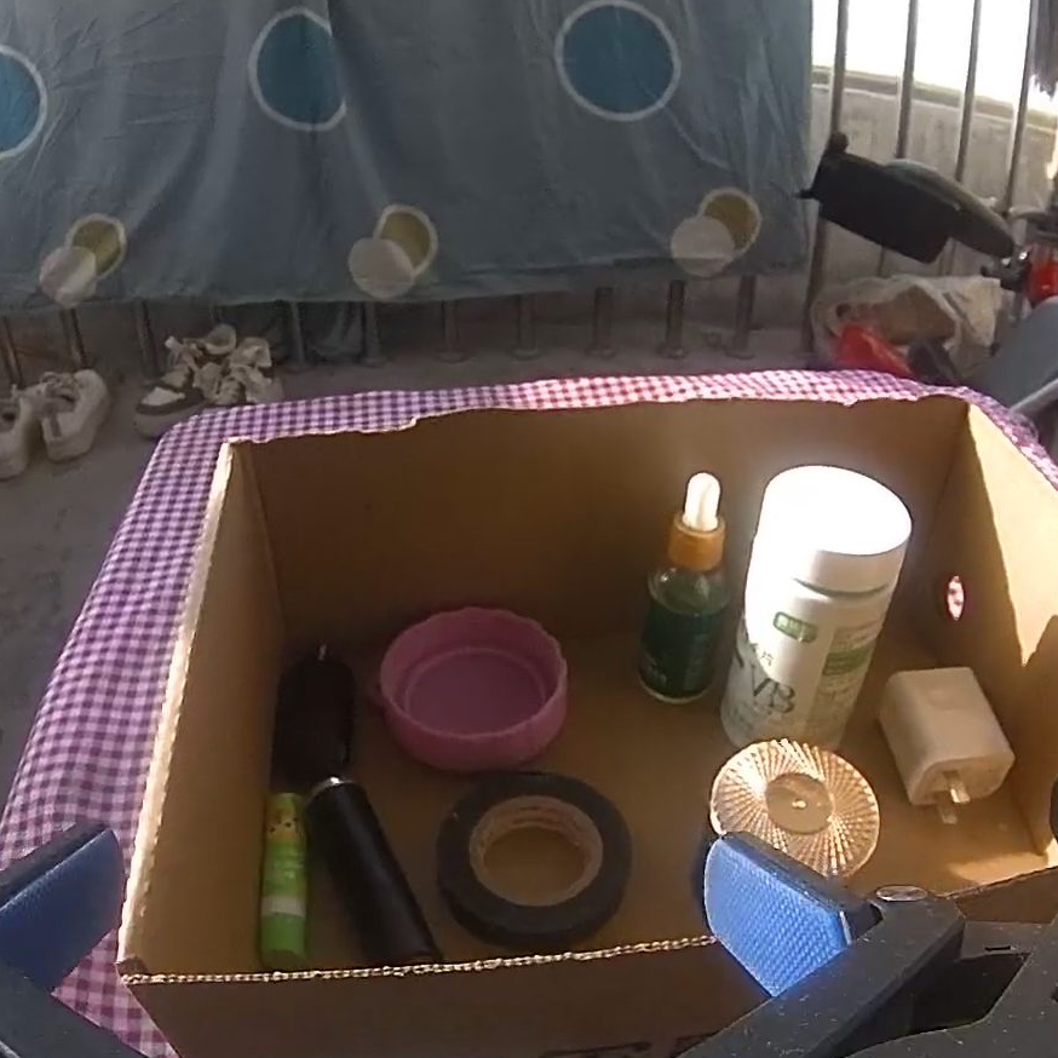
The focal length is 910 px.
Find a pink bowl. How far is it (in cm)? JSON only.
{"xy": [473, 688], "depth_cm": 34.4}
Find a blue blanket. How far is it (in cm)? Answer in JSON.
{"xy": [328, 68], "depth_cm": 120.7}
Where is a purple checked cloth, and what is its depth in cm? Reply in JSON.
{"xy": [74, 673], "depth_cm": 37.8}
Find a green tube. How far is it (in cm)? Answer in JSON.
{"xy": [282, 879], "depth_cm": 28.1}
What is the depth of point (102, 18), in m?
1.13
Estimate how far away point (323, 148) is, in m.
1.29
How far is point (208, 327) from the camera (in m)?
1.50
